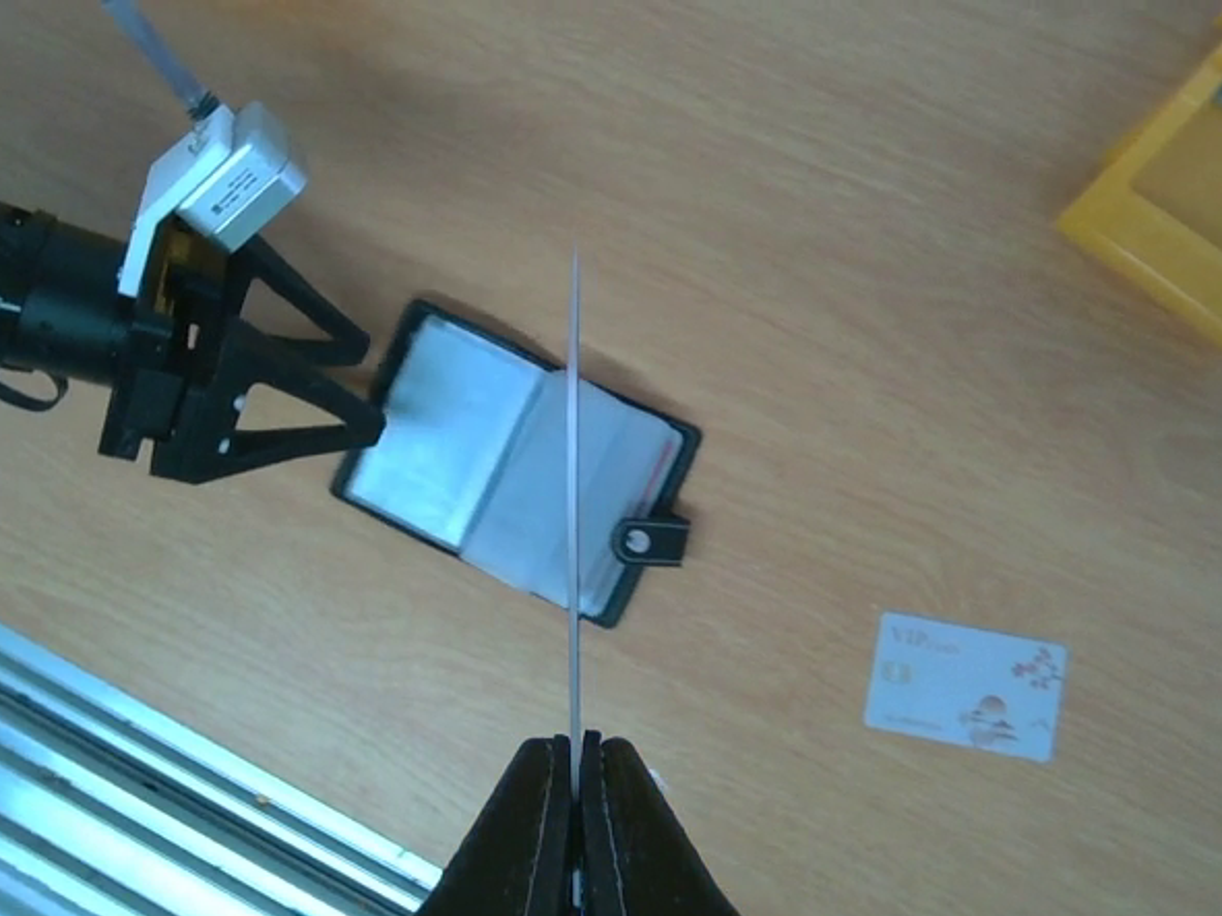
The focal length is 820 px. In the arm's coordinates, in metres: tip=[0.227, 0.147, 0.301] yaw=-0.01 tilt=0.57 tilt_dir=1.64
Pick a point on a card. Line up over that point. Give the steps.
Card: pixel (952, 683)
Where the gripper would land: (576, 778)
Gap right in the picture ≈ 0.159 m
Gap up in the picture ≈ -0.022 m (measured parallel to the ground, though from here the point appears above the landing spot)
Picture right, in the arm's axes = (cos(yaw), sin(yaw)) = (cos(-0.01), sin(-0.01)) = (1.000, -0.010)
Picture up, in the arm's axes = (-sin(yaw), cos(yaw)) = (0.010, 1.000)
Move = gap right × picture right + gap up × picture up = 0.159 × (1.000, -0.010) + (-0.022) × (0.010, 1.000) = (0.159, -0.024) m
Target = tip + move = (0.227, 0.147) + (0.159, -0.024) = (0.386, 0.123) m
Distance to move = √(0.159² + (-0.024)²) = 0.161 m
Lined up to begin with (within 0.02 m)? 0.161 ≥ 0.02, so no
